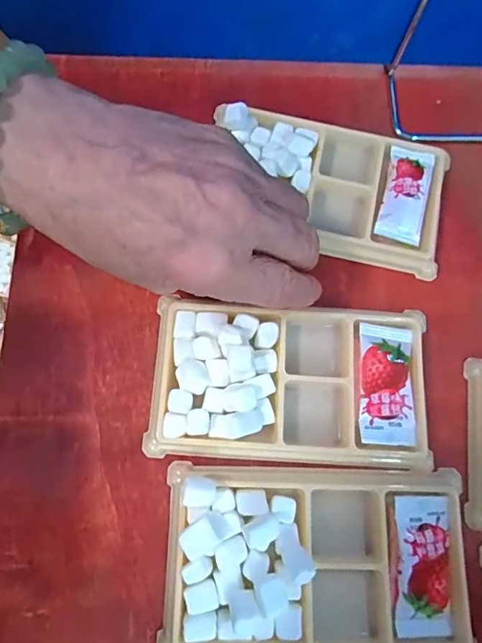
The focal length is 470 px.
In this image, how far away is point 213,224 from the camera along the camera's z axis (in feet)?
0.546

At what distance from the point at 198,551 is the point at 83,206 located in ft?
0.487

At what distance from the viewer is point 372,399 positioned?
8.86 inches

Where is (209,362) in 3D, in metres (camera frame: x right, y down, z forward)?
(-0.016, 0.020, 0.229)

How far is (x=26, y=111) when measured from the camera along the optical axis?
169 millimetres

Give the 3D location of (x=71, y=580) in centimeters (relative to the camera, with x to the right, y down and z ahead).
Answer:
(-7.7, 11.7, 21.1)

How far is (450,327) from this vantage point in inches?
9.82

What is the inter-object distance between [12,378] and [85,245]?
93mm

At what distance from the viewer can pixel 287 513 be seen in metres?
0.211

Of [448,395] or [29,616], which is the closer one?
[29,616]

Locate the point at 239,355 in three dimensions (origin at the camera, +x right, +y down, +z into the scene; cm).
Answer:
(-0.1, 1.6, 22.1)

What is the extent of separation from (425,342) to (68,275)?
7.63 inches

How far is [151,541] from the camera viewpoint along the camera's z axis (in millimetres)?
216

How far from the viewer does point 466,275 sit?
0.257 m

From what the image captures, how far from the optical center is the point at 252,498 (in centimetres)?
21.5

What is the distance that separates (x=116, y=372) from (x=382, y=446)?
134 mm

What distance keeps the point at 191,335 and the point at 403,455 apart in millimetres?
116

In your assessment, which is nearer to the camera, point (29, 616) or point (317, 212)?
point (29, 616)

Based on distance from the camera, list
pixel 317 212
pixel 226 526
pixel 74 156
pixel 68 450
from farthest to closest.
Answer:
pixel 317 212 → pixel 68 450 → pixel 226 526 → pixel 74 156

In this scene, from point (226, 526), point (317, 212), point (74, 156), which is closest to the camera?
point (74, 156)

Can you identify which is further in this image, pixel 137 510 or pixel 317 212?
pixel 317 212

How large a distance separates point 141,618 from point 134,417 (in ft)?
0.289

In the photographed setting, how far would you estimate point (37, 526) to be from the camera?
0.714 ft
